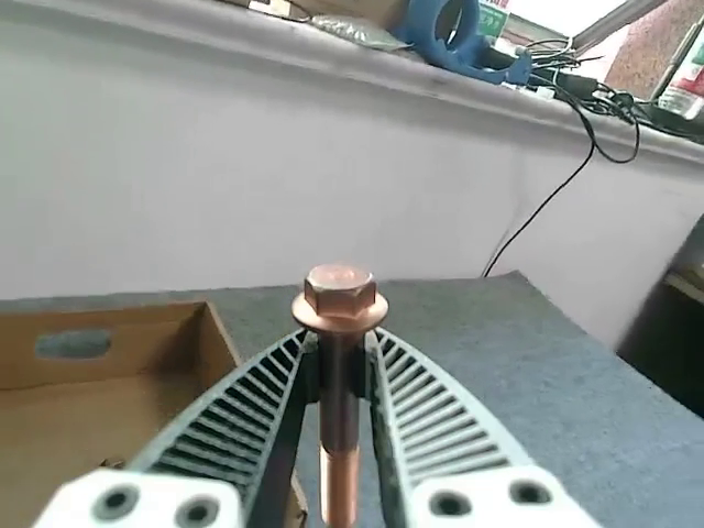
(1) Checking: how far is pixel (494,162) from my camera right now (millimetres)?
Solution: about 609 millimetres
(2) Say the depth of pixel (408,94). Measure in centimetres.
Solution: about 49.1 centimetres
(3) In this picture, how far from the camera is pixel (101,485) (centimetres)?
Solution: about 7.4 centimetres
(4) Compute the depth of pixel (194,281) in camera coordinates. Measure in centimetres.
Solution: about 48.9 centimetres
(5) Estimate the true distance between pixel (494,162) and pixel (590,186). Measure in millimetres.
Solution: about 213 millimetres
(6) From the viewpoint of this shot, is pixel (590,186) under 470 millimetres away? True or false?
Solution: false
